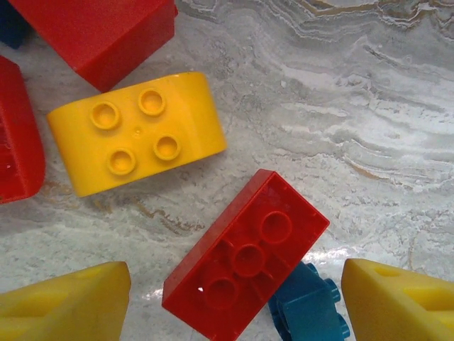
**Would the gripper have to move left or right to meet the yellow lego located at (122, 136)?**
left

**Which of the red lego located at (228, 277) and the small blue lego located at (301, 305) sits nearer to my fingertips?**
red lego

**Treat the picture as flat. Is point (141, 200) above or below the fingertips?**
above

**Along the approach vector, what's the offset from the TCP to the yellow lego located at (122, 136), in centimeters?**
2.2

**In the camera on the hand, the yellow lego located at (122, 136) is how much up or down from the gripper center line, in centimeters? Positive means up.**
+4.1

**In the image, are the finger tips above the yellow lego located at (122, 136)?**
no

